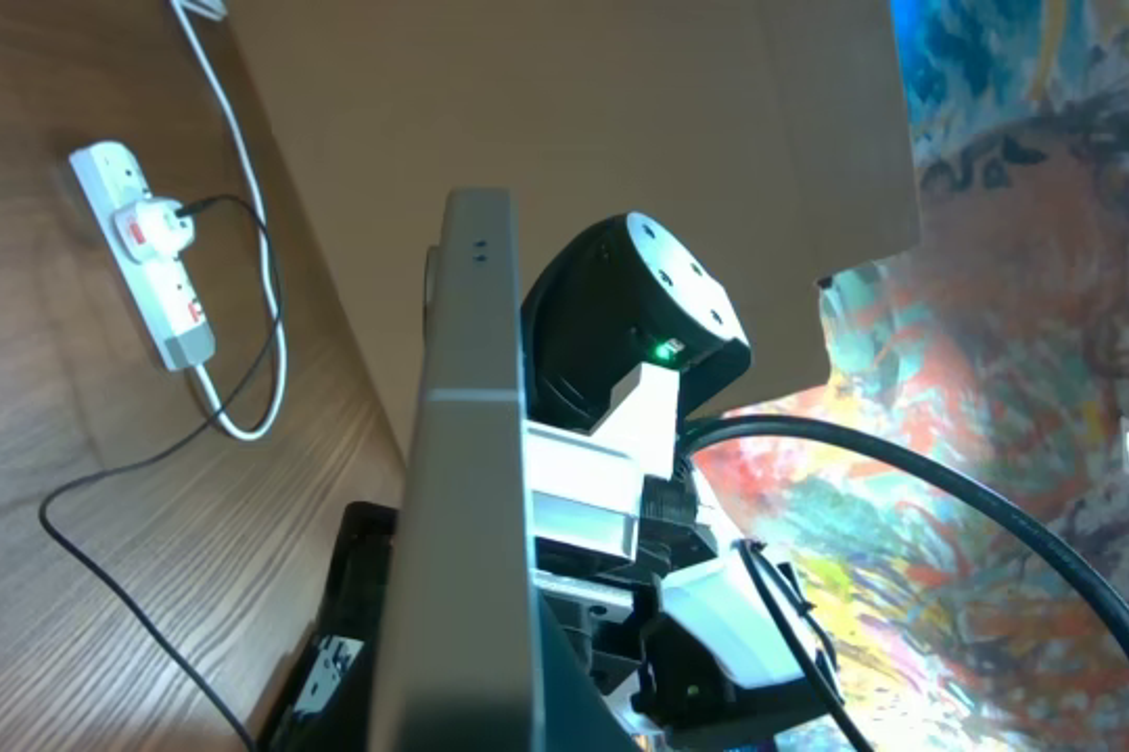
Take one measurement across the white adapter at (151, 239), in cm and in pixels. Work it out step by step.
True span ≈ 20.1 cm
Opposite edges: (108, 143), (206, 358)
Span in the image = √((206 - 108)² + (358 - 143)²) = 236 px
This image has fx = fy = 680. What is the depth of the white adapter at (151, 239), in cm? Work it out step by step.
Distance = focal length · true span / span in the image = 680 · 20.1 / 236 = 57.9 cm
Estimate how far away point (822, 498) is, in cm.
268.1
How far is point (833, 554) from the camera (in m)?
2.751
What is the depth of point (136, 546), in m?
0.527
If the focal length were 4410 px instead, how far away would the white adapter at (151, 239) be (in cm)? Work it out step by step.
Distance = focal length · true span / span in the image = 4410 · 20.1 / 236 = 375.6 cm
